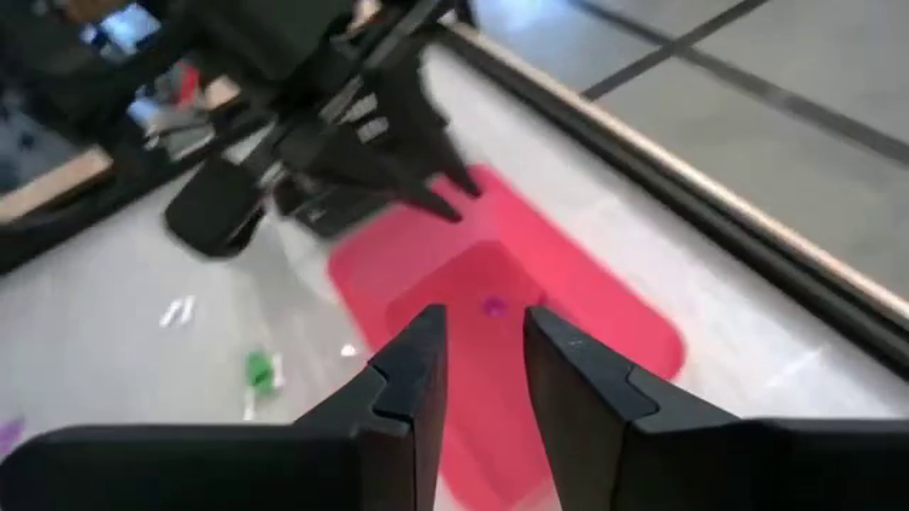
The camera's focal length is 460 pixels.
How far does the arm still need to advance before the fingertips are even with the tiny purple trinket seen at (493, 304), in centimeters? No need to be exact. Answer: Measured along the approach axis, the fingertips are short of the tiny purple trinket seen at (493, 304) by 19 centimeters.
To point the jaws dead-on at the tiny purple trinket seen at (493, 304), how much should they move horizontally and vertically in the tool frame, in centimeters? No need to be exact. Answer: To line the gripper up with the tiny purple trinket seen at (493, 304) in its own frame, it should move 2 centimeters right and 9 centimeters down.
